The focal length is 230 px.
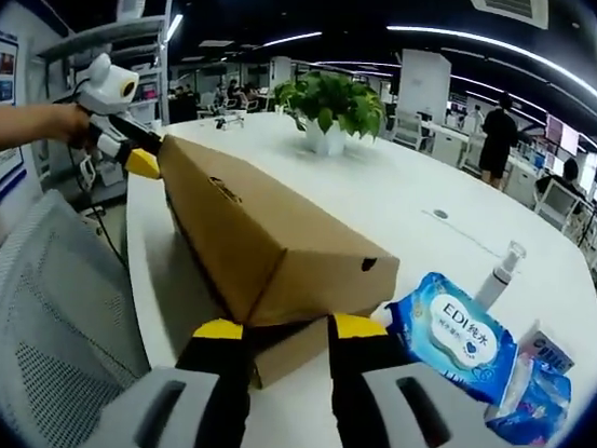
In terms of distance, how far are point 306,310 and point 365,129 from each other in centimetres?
71.0

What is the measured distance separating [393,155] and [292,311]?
3.000 feet

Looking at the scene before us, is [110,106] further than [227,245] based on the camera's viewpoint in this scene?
Yes

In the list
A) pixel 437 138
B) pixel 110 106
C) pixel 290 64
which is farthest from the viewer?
pixel 290 64

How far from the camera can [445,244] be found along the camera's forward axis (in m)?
0.369

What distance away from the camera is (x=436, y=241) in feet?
1.237

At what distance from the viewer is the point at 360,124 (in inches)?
26.65

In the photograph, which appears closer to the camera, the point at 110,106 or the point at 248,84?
the point at 110,106

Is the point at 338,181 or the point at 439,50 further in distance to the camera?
the point at 439,50

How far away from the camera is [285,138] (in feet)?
3.060

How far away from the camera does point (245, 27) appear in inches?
150.22

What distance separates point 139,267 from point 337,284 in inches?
11.87

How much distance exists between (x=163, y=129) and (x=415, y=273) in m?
1.550

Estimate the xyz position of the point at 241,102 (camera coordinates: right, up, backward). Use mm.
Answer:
(-1580, 3416, -5571)

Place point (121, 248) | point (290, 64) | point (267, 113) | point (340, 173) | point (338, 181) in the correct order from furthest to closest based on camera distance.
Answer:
point (290, 64) → point (267, 113) → point (121, 248) → point (340, 173) → point (338, 181)

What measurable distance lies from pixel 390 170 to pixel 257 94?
6.188 metres

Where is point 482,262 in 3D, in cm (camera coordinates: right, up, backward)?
(35.0, -7.7, -32.4)

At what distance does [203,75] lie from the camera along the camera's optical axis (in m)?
5.124

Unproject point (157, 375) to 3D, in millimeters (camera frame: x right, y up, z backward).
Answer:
(-45, -50, -51)

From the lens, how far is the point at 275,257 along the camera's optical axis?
8.2 centimetres

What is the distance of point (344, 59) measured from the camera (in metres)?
5.075

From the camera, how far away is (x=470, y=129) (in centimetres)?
367.6

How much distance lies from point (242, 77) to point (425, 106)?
5147mm
